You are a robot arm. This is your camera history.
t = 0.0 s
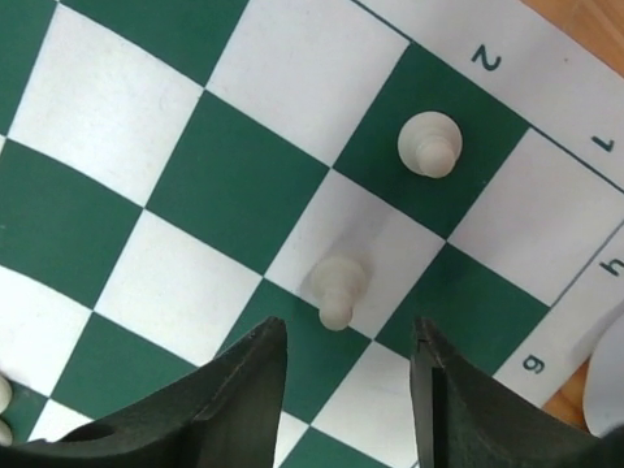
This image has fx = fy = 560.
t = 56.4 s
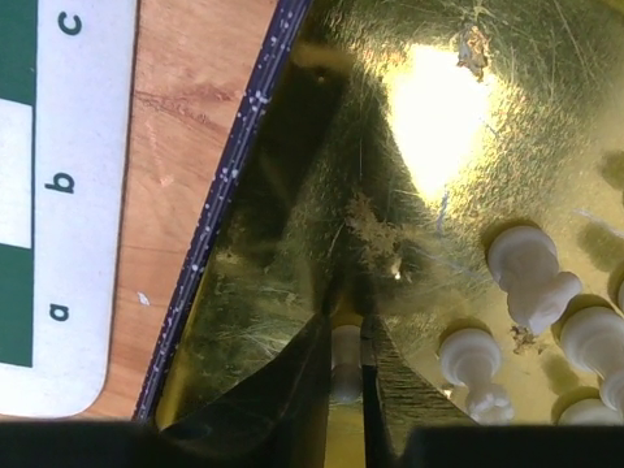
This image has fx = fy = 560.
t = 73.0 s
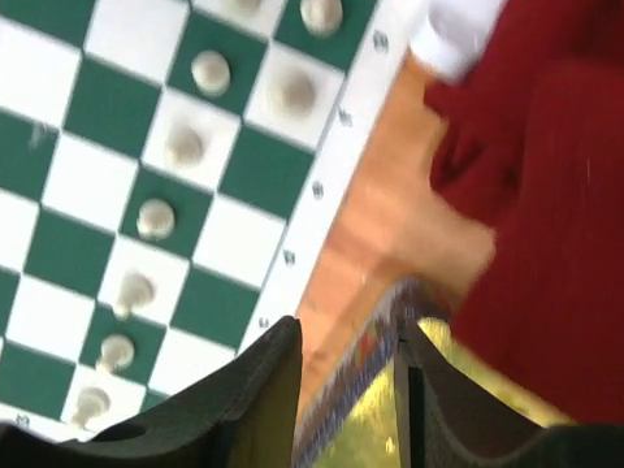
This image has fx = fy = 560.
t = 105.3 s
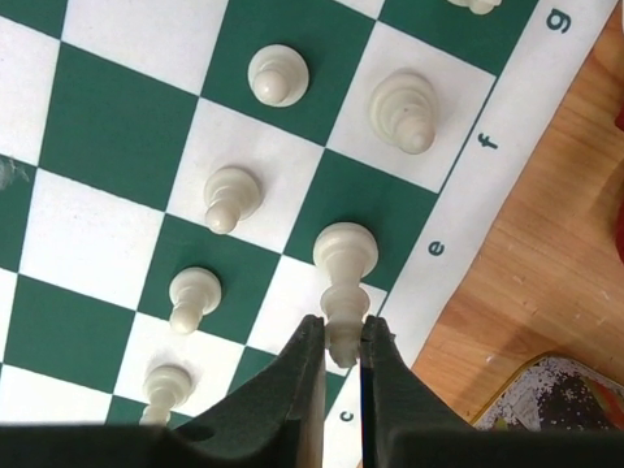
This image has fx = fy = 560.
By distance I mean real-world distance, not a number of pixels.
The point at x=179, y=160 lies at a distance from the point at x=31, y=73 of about four centimetres.
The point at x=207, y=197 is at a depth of seventeen centimetres.
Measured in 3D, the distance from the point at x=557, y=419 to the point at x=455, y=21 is twelve centimetres.
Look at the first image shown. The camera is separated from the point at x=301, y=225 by fifteen centimetres.
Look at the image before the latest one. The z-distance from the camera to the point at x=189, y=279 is twenty-eight centimetres.
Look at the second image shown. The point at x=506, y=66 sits thirteen centimetres from the camera.
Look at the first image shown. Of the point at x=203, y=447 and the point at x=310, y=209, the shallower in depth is the point at x=203, y=447.
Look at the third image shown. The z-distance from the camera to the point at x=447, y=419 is eight centimetres.
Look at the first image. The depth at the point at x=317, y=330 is sixteen centimetres.
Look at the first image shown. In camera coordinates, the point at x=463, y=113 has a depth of fourteen centimetres.
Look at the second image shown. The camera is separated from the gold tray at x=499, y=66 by thirteen centimetres.
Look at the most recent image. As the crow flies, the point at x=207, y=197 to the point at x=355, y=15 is six centimetres.
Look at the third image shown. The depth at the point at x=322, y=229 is twenty-eight centimetres.
